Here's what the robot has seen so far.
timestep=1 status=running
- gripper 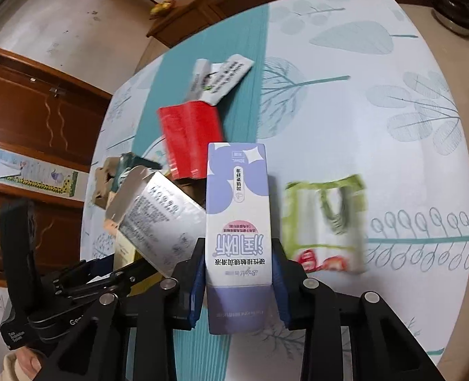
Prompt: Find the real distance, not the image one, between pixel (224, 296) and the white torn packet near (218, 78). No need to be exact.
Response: 19 cm

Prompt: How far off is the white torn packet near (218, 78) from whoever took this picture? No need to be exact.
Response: 19 cm

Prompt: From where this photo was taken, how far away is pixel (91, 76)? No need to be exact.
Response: 159 cm

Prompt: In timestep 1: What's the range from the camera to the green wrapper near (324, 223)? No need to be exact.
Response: 12 cm

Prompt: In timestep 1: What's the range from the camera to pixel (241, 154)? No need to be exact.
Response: 12 cm

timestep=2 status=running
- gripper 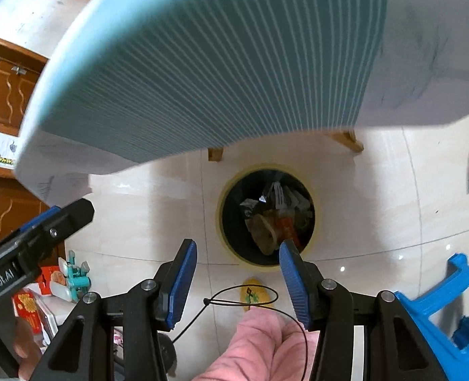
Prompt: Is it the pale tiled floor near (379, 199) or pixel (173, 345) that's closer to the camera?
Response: The pale tiled floor near (379, 199)

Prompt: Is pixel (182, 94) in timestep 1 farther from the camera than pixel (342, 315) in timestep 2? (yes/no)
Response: Yes

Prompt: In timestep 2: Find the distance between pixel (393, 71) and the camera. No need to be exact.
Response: 7 cm

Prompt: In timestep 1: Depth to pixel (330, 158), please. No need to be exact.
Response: 13 cm

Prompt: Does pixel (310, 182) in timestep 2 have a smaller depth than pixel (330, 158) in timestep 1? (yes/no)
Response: No

